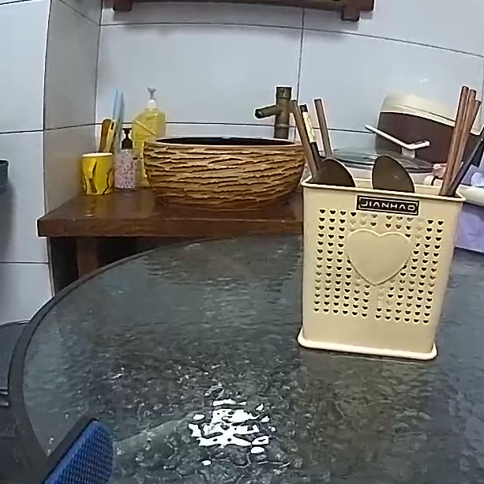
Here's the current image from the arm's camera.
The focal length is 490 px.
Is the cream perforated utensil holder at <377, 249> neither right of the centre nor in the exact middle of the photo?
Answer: no
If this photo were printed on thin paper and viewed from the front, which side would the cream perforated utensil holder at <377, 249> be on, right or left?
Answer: right
